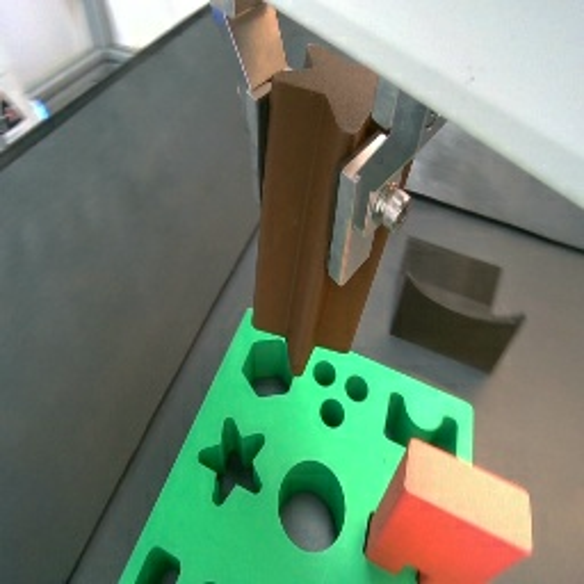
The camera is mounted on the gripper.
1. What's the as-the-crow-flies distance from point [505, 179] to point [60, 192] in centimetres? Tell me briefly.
Somewhere around 58.7 centimeters.
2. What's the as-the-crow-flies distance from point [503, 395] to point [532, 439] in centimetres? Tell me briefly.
Somewhere around 4.1 centimeters.
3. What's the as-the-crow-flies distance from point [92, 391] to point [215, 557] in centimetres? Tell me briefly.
Somewhere around 15.8 centimeters.
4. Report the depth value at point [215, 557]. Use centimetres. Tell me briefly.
It's roughly 25.5 centimeters from the lens.
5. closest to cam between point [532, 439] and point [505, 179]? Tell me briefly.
The closer one is point [532, 439].
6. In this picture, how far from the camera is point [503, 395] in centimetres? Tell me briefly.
I'd estimate 39.2 centimeters.
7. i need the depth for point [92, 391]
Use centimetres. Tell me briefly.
The camera is 31.8 centimeters from point [92, 391].
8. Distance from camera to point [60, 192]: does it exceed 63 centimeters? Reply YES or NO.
NO.
